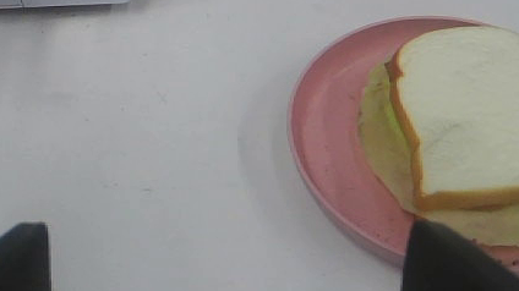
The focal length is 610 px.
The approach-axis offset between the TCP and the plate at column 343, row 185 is 25.7 centimetres.
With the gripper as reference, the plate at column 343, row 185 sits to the right.
